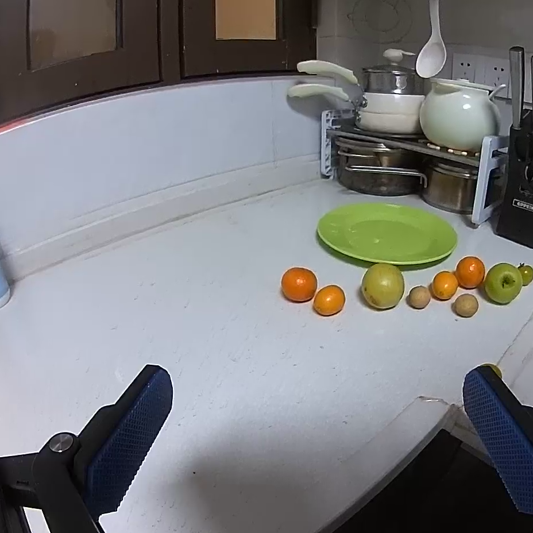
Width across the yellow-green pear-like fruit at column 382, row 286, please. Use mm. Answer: 49mm
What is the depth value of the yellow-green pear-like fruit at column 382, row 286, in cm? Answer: 38.5cm
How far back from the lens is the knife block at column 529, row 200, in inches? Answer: 20.6in
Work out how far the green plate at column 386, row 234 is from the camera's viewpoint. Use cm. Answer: 56.9cm
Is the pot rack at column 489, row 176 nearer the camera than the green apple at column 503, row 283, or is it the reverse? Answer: the green apple
